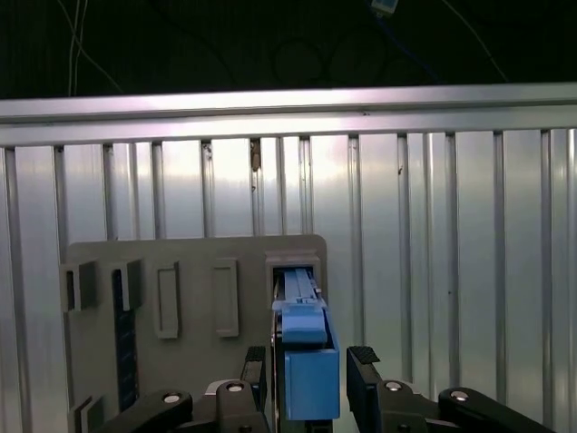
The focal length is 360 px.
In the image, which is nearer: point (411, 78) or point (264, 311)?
point (264, 311)

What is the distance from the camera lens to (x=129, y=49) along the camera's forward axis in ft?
3.583

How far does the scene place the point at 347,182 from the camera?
0.968ft

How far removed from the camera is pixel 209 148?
0.295m

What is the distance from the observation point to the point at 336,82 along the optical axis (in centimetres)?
110.8

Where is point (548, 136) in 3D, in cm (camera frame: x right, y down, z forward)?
(21.7, -6.7, 29.9)

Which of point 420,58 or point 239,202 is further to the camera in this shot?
point 420,58

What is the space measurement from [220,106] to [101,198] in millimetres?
123

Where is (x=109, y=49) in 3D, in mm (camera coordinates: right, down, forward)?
(-548, -510, 1092)

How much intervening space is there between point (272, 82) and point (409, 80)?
1.388 ft

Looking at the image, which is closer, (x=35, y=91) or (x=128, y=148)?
(x=128, y=148)

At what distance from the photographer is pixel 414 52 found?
3.641 ft

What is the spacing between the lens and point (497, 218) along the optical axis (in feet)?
0.980

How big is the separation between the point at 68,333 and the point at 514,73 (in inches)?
52.53

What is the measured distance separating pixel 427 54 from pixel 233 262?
1100 mm

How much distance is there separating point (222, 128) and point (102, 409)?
245 mm

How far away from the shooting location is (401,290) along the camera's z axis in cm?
29.8

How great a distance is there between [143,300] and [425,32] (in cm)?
117.4

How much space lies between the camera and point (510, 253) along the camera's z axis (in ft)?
0.982

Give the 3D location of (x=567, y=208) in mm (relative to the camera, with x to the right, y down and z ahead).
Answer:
(233, -7, 299)

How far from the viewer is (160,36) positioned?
1094 millimetres
